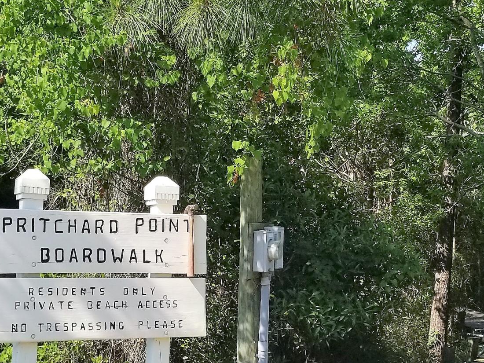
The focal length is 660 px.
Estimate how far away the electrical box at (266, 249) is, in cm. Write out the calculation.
Edge pixels: (268, 226), (268, 272)
Actual size: about 32.1 cm
Size in pixels = 272 - 226 = 46 px
Depth = focal length * actual size / size in pixels = 660 * 32.1 / 46 = 460.6 cm
